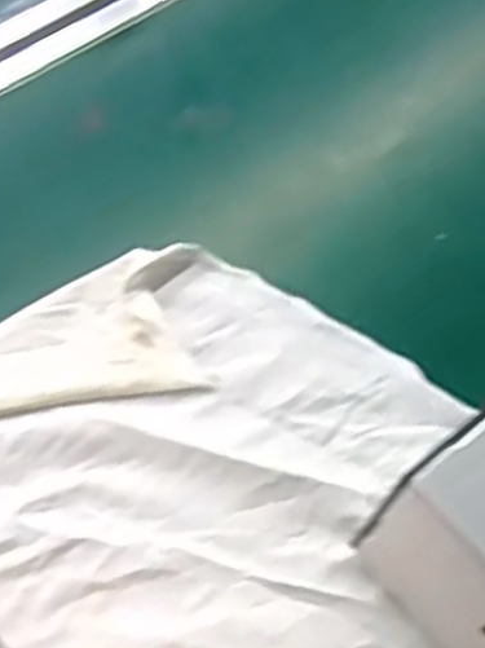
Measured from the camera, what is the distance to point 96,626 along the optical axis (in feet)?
1.090

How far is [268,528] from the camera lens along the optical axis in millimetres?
357

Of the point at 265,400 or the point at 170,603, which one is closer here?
the point at 170,603

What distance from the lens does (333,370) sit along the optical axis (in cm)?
39.2

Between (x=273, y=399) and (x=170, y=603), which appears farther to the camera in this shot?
(x=273, y=399)

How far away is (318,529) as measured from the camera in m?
0.358

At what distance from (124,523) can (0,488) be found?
5.0 centimetres

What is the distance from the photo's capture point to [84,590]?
336 mm

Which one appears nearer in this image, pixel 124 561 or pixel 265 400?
pixel 124 561

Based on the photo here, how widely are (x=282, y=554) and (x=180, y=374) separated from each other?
83mm

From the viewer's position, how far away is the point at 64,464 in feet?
1.172

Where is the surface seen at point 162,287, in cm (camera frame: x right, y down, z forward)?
(-3.5, -1.6, 39.9)

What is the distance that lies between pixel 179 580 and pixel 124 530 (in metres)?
0.027

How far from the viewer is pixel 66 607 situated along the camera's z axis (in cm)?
33.2

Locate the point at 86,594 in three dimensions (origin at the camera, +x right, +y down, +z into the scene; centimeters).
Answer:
(-5.7, 9.9, 33.5)

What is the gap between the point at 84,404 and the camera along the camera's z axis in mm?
370

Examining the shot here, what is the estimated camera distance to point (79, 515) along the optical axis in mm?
348

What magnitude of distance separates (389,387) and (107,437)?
12.0 centimetres

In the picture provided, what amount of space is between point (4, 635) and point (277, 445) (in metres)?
0.126

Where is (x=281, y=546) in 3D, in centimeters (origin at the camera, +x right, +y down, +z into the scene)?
(1.4, 8.5, 35.4)

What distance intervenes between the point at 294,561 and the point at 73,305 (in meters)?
0.139
